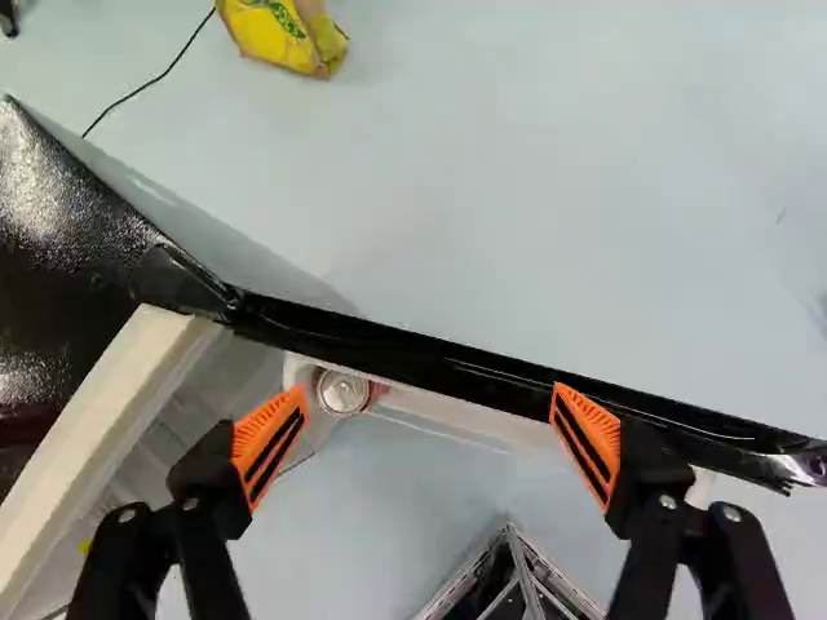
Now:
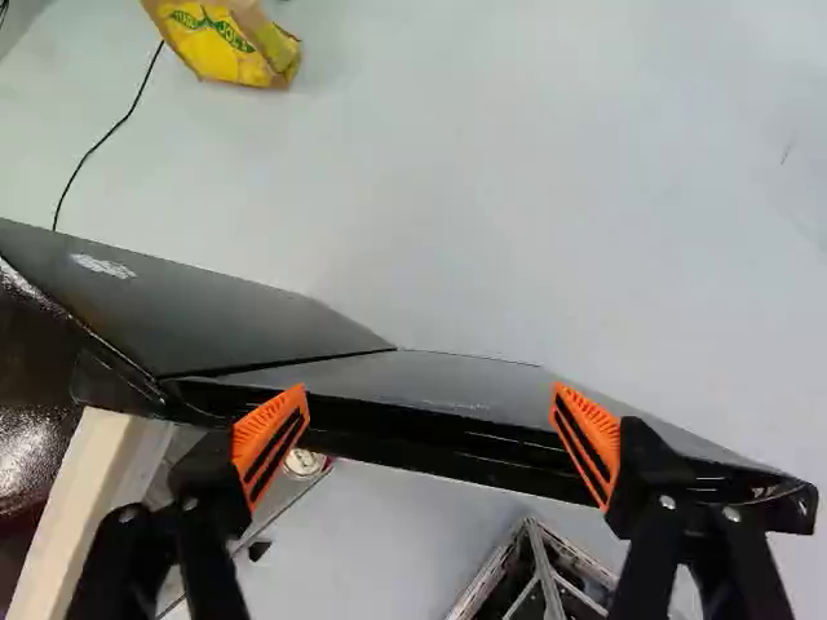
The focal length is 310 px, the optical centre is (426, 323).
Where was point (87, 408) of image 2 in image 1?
[141, 307]
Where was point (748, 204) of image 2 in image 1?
[743, 254]
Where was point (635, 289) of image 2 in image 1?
[633, 317]
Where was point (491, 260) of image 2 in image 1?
[502, 269]
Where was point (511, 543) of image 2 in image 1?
[486, 550]
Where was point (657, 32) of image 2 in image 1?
[679, 88]
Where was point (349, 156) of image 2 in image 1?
[379, 151]
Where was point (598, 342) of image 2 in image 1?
[594, 362]
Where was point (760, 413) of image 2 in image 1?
hidden
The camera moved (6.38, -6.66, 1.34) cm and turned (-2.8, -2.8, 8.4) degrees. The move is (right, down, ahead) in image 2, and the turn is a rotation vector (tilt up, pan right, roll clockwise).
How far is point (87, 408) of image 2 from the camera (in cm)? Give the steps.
Same point in image 1: (141, 307)
Lens distortion: too large to triangulate
Depth ≈ 26.7 cm
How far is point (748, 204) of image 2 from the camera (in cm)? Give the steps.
Same point in image 1: (743, 254)
Lens distortion: too large to triangulate
Depth ≈ 90.3 cm
